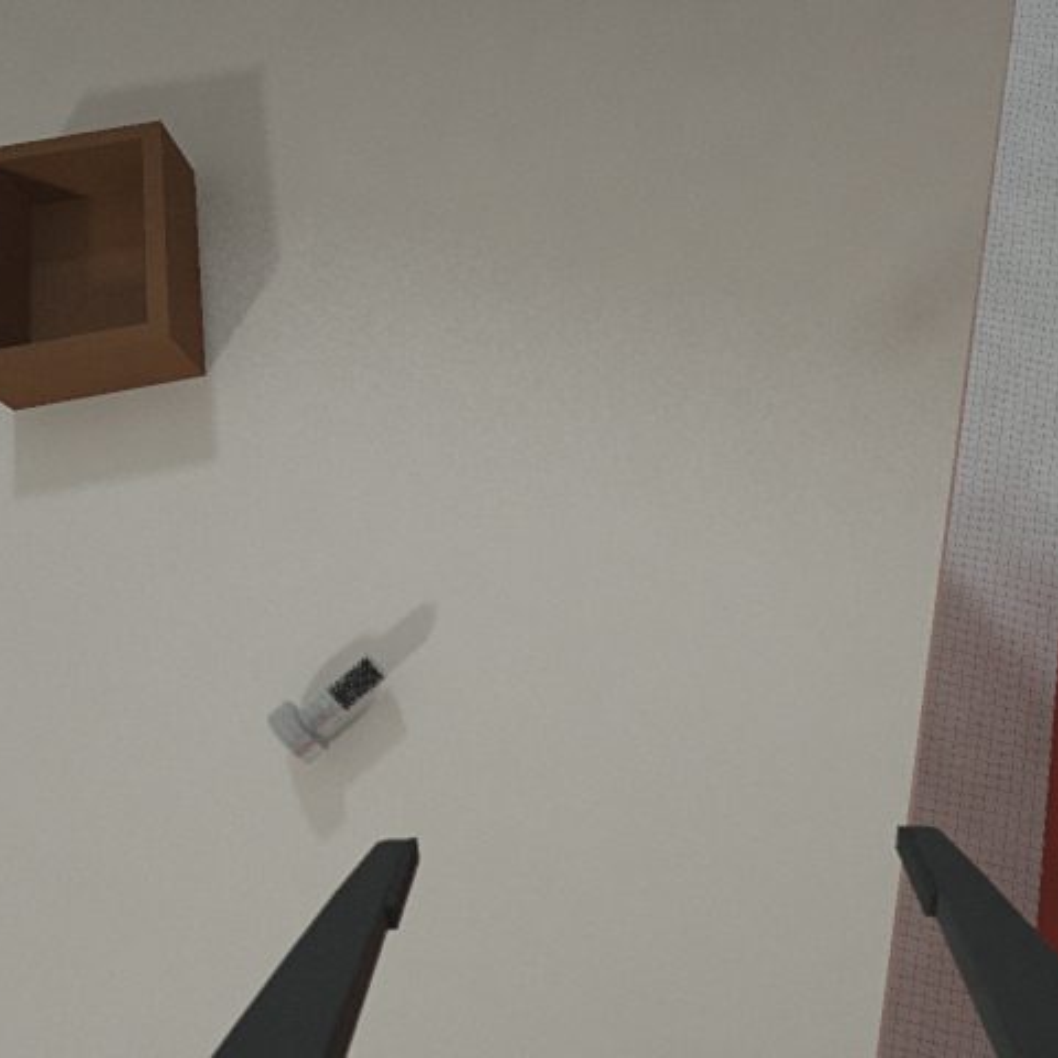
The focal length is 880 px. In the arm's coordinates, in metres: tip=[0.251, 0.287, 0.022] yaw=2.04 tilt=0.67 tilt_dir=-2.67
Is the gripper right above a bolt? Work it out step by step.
Bolt: at (322, 710)
Going straight down, the gripper lands at: (650, 840)
Offset right in the image ≈ -0.095 m
Offset up in the image ≈ 0.038 m
Image right, in the arm's axes = (cos(yaw), sin(yaw)) = (cos(2.04), sin(2.04)) = (-0.452, 0.892)
Image up, in the arm's axes = (-sin(yaw), cos(yaw)) = (-0.892, -0.452)
Move = offset right × image right + offset up × image up = -0.095 × (-0.452, 0.892) + 0.038 × (-0.892, -0.452) = (0.009, -0.102) m
Goal = tip + move = (0.251, 0.287) + (0.009, -0.102) = (0.260, 0.185) m
Length of the move = √(0.009² + (-0.102)²) = 0.102 m
Lined up (within 0.02 m)? 0.102 ≥ 0.02, so no
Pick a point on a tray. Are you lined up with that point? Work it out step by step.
Tray: at (82, 267)
Going straight down, the gripper lands at: (650, 840)
Offset right in the image ≈ -0.202 m
Offset up in the image ≈ 0.201 m
Image right, in the arm's axes = (cos(yaw), sin(yaw)) = (cos(2.04), sin(2.04)) = (-0.452, 0.892)
Image up, in the arm's axes = (-sin(yaw), cos(yaw)) = (-0.892, -0.452)
Move = offset right × image right + offset up × image up = -0.202 × (-0.452, 0.892) + 0.201 × (-0.892, -0.452) = (-0.088, -0.271) m
Goal = tip + move = (0.251, 0.287) + (-0.088, -0.271) = (0.163, 0.016) m
Length of the move = √((-0.088)² + (-0.271)²) = 0.285 m
Lined up (within 0.02 m)? 0.285 ≥ 0.02, so no
